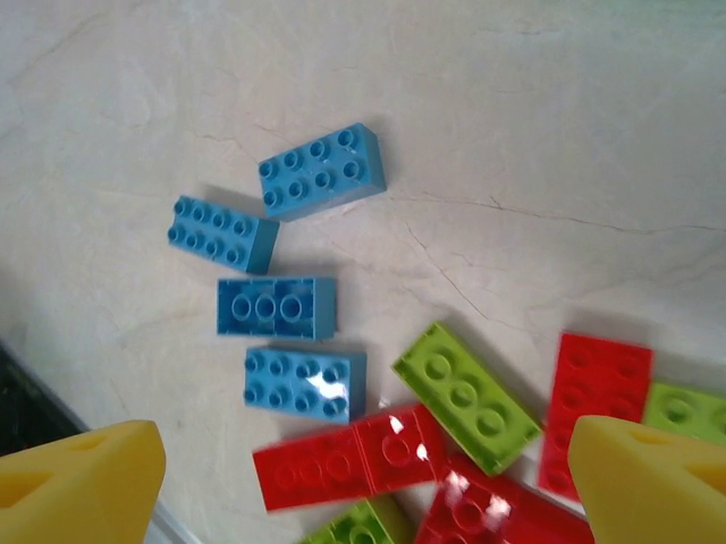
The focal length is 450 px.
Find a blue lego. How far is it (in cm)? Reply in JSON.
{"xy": [286, 308], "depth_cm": 22.8}
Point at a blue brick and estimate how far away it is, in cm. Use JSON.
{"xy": [334, 170], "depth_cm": 22.1}
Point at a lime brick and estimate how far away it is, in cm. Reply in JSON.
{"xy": [480, 414], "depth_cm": 19.3}
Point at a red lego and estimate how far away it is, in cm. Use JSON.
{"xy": [604, 374], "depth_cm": 16.6}
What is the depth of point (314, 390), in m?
0.22
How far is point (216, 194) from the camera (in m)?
0.28
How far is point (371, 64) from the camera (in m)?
0.23
